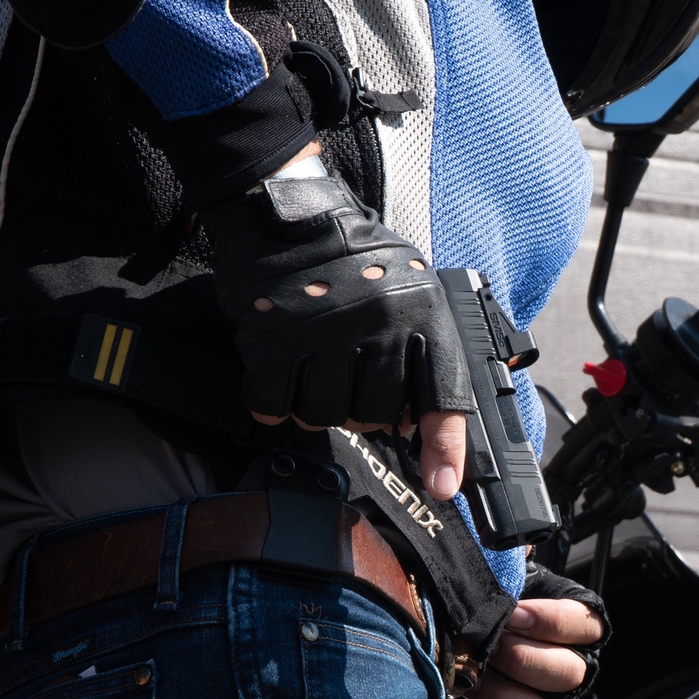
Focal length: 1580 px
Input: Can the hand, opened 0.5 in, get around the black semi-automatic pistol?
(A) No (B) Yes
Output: A
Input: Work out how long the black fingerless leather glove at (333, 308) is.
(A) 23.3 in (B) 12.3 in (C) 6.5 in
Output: C
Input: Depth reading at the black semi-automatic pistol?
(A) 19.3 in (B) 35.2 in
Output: B
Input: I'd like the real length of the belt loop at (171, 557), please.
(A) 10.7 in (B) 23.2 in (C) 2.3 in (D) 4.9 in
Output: C
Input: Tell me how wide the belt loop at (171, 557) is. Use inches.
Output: 0.4 in
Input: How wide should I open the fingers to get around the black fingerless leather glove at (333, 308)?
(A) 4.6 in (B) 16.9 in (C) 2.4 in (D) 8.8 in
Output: A
